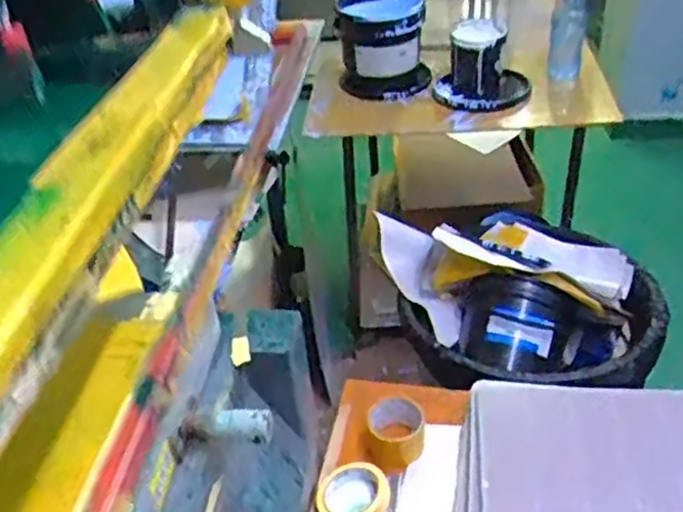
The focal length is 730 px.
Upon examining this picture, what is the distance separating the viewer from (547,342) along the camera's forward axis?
4.575 feet

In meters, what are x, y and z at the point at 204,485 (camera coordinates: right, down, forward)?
(-0.143, 0.240, 0.762)

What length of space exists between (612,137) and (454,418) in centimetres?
187.8

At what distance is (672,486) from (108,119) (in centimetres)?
90.7

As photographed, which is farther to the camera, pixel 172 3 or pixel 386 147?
pixel 386 147

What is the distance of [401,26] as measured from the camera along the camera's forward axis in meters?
1.609

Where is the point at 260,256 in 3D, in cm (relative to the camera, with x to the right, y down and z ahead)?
(-24.7, 0.2, 223.9)

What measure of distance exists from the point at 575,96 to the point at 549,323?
51.5 centimetres

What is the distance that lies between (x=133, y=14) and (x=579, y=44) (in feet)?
3.971

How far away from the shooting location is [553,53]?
175.5 centimetres

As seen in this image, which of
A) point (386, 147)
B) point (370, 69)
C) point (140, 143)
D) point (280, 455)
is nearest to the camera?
point (140, 143)

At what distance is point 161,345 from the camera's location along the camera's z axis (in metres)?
0.415

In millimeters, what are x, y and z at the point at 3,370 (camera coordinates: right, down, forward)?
(-149, 51, 324)

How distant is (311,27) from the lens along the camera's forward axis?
2.030 meters

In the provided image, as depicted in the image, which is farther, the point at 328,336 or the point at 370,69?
the point at 328,336

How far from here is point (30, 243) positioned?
37.9 centimetres

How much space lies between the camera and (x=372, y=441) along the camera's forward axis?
3.545 ft

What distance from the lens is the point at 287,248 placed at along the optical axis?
7.264 ft

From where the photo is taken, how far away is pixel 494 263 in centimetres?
144.4

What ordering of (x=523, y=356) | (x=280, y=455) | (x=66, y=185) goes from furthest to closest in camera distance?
(x=523, y=356) > (x=280, y=455) > (x=66, y=185)

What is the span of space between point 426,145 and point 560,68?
2.194ft

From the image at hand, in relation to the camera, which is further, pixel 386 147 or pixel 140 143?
pixel 386 147

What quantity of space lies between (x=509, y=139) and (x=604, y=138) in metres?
0.688
